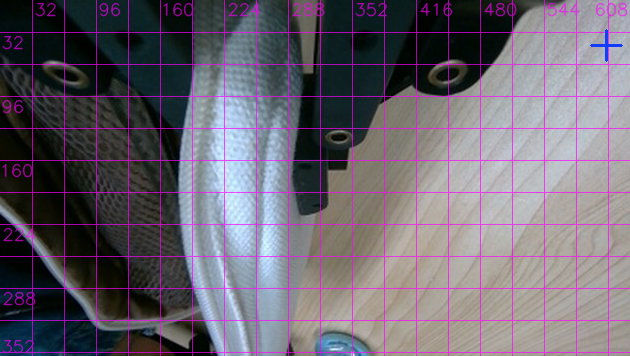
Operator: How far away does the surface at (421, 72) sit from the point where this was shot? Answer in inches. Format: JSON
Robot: {"estimate_in": 2.4}
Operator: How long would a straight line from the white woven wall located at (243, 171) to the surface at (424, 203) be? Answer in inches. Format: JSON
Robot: {"estimate_in": 5.2}
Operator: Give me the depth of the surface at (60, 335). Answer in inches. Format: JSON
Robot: {"estimate_in": 10.2}
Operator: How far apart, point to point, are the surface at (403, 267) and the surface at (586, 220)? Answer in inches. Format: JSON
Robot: {"estimate_in": 4.0}
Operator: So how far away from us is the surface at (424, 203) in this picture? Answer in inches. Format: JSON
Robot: {"estimate_in": 7.1}
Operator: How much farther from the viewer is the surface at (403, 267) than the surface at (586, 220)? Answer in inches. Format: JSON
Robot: {"estimate_in": 2.4}
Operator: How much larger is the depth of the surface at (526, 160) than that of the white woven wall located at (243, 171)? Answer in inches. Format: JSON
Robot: {"estimate_in": 2.8}
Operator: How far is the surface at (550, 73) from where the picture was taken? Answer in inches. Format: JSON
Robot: {"estimate_in": 4.9}
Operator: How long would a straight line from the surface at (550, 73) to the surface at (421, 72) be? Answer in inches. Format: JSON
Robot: {"estimate_in": 3.8}
